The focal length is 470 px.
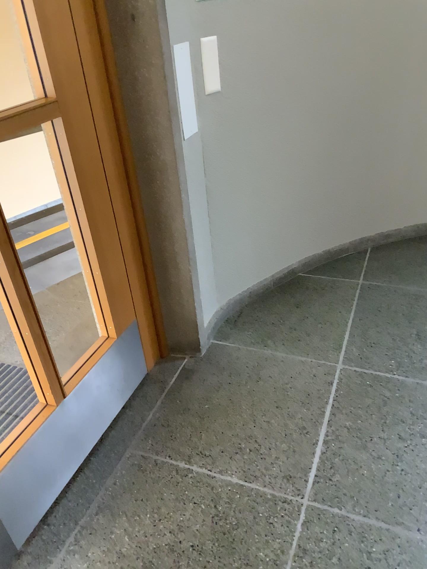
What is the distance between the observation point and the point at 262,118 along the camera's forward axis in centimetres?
221

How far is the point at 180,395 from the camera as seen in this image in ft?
6.64

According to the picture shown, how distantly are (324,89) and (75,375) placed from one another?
1.80 m

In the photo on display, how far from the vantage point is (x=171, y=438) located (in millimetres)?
1822

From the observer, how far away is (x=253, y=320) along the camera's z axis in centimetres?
243

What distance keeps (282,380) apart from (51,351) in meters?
1.12

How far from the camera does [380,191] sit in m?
2.84

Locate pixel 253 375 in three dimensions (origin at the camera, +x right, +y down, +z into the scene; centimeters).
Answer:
(18, 43, 209)

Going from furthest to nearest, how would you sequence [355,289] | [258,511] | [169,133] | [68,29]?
[355,289]
[169,133]
[258,511]
[68,29]

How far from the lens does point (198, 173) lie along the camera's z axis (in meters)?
2.03

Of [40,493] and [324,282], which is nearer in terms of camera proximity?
[40,493]

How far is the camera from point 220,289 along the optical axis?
2416 mm

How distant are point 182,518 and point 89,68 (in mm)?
1482

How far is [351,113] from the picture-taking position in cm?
251

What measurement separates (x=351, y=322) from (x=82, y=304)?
1.49 m

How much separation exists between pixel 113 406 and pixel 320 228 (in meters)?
1.57

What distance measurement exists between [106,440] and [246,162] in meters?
1.38

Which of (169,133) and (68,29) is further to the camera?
(169,133)

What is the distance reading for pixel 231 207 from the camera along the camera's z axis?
228 cm

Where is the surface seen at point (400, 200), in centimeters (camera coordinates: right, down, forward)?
(117, -49, 293)

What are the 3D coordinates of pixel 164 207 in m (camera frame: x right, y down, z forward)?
(-0.19, -0.28, 1.86)

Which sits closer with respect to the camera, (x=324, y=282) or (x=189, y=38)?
(x=189, y=38)

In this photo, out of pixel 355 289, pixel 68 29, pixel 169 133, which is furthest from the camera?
pixel 355 289
